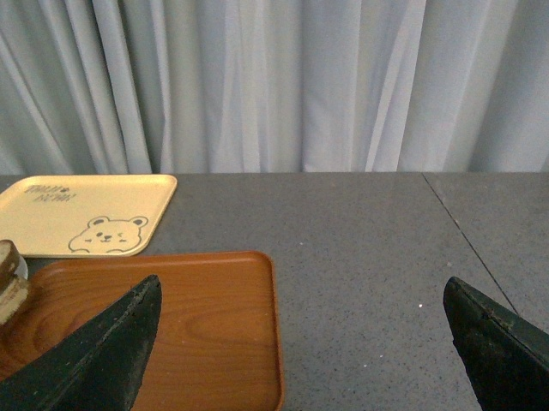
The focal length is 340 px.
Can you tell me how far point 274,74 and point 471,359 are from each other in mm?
575

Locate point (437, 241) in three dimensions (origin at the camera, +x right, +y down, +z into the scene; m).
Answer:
(0.238, 0.046, 0.496)

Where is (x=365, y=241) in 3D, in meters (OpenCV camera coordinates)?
(0.133, 0.047, 0.497)

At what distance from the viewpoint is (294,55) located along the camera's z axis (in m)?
0.573

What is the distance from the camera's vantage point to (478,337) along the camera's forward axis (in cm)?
8.4

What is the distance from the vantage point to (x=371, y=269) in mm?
450

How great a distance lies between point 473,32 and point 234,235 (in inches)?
18.66

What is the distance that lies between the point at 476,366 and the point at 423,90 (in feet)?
1.901

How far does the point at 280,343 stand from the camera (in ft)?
1.175

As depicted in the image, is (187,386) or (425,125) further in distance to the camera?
(425,125)

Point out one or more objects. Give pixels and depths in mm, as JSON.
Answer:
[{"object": "tray", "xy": [214, 324], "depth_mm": 377}]

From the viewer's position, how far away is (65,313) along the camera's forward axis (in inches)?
15.51

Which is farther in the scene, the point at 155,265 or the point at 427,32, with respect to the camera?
the point at 427,32

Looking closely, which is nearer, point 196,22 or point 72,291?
point 72,291

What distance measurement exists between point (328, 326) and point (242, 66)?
1.381ft

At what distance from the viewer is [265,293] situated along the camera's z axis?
1.360ft

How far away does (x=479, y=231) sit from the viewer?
51.6cm

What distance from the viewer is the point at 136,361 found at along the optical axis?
0.085 metres
